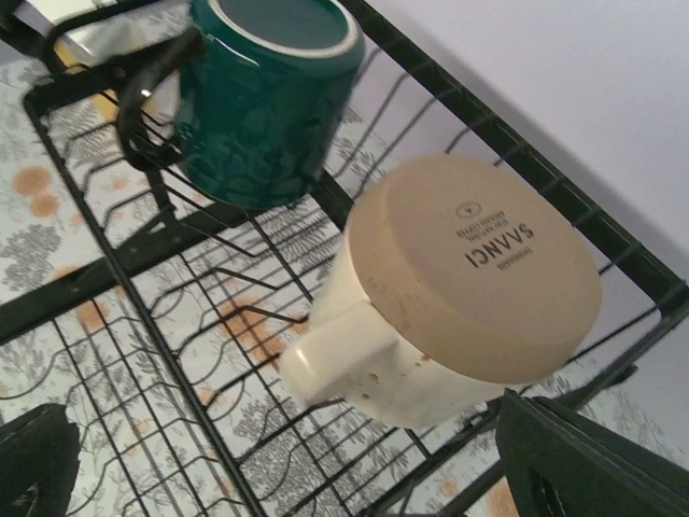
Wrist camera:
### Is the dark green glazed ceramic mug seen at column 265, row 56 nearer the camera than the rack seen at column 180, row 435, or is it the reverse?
It looks like the dark green glazed ceramic mug is nearer.

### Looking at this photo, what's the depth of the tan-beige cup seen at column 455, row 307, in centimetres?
That's 14.1 centimetres.

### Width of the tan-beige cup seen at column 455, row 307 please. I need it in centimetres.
Maybe 8.3 centimetres.

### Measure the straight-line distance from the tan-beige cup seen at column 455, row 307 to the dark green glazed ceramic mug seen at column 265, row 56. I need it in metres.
approx 0.122 metres

